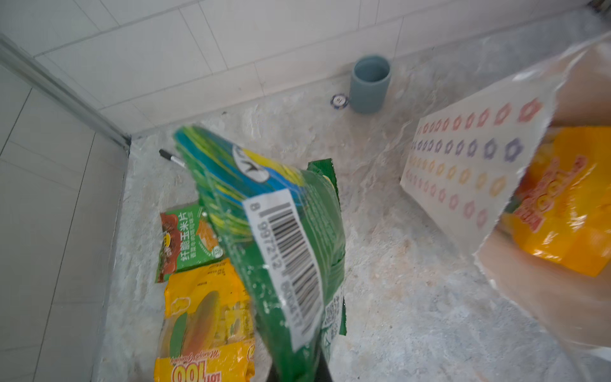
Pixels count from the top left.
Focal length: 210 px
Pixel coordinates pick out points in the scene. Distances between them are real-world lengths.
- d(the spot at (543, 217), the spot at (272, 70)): 52.6 cm
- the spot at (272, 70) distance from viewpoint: 50.6 cm
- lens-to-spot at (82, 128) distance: 49.4 cm
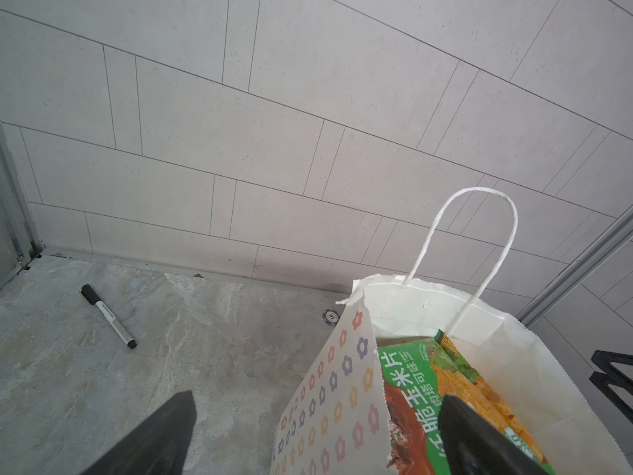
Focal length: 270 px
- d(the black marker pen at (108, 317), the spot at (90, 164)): 23.7 cm
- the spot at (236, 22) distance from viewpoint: 37.4 cm
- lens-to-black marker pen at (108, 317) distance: 40.5 cm
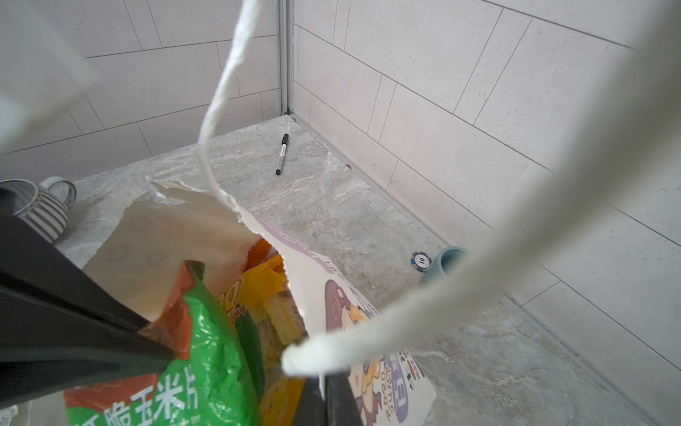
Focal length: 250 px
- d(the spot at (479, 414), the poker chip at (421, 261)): 22.1 cm
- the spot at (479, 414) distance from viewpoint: 33.7 cm
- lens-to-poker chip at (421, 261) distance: 47.9 cm
